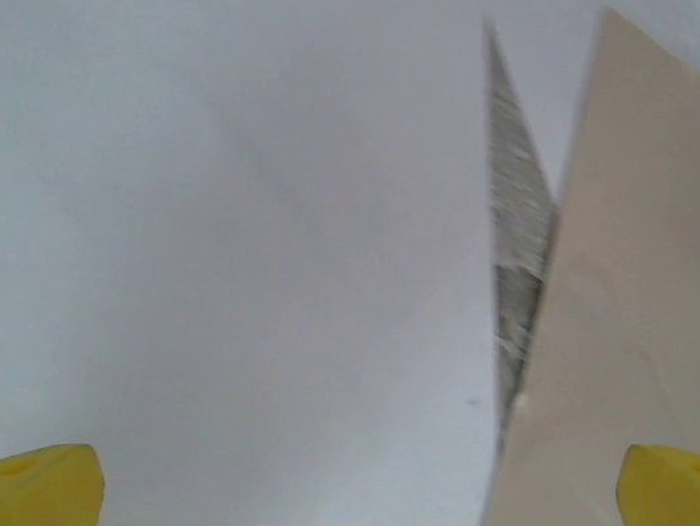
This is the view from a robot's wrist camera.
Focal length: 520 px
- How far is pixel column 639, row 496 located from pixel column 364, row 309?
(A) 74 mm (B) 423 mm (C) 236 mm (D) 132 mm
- D
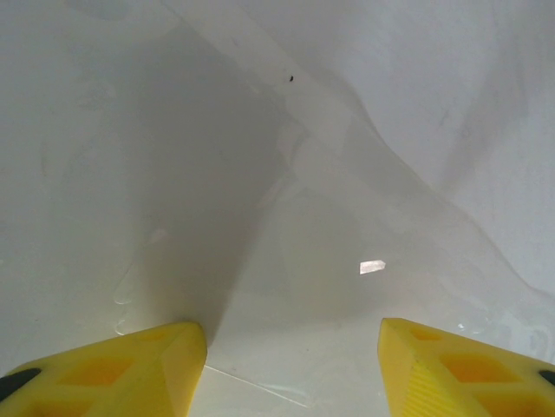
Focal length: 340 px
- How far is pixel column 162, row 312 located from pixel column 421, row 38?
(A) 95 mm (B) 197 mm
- A
